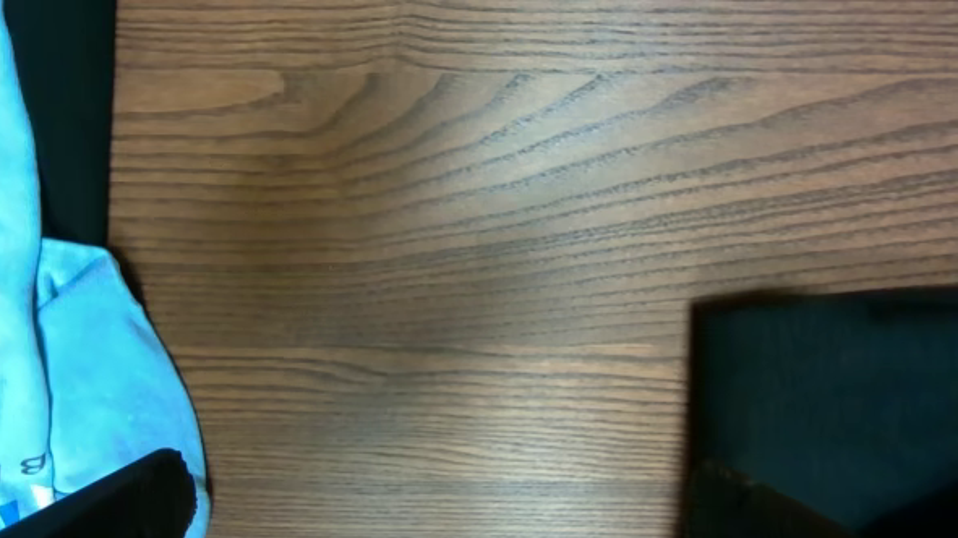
Question: After spinning the image a full circle, would the dark fabric at <62, 31> lie left or right of centre?
1: left
2: right
Answer: 1: left

Question: To protect a centred gripper from the dark fabric at <62, 31>, on which side should a bumper pad go, left or right?
1: left
2: right
Answer: 1: left

